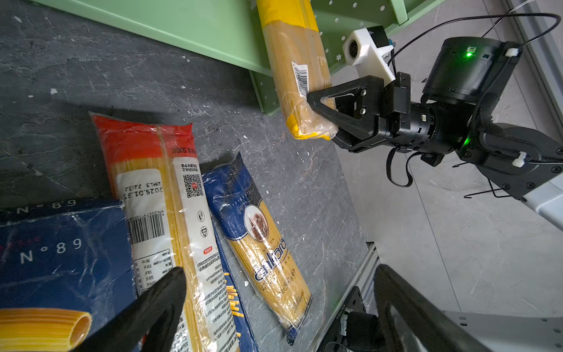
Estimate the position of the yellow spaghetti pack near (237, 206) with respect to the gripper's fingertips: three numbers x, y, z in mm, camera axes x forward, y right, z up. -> [188, -61, -1]
